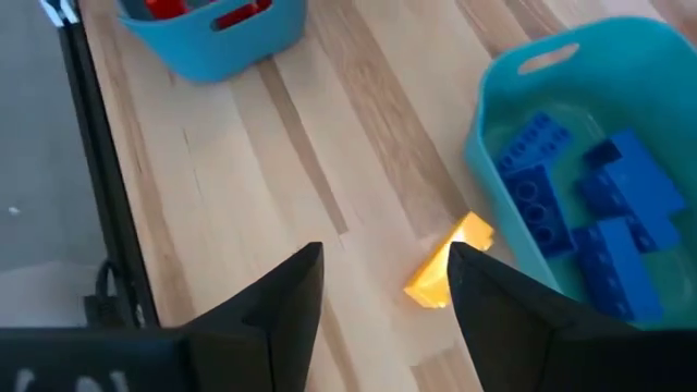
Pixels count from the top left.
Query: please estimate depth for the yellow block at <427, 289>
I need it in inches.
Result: 8.7 inches
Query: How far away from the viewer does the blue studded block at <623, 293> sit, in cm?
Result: 21.2 centimetres
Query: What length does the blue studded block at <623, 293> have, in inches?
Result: 2.4 inches
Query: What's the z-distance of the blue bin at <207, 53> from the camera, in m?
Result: 0.258 metres
